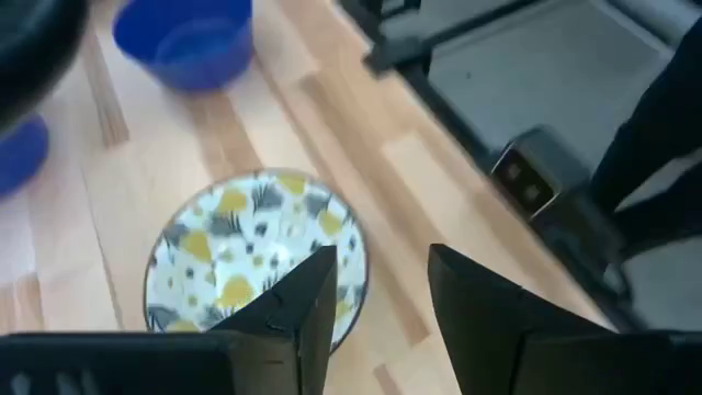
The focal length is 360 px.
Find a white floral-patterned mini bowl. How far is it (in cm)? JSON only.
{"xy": [252, 225], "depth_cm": 23.6}
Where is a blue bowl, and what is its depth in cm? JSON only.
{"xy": [187, 37], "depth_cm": 34.2}
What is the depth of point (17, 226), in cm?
27.1
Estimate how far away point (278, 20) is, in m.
0.359
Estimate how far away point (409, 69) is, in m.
0.320
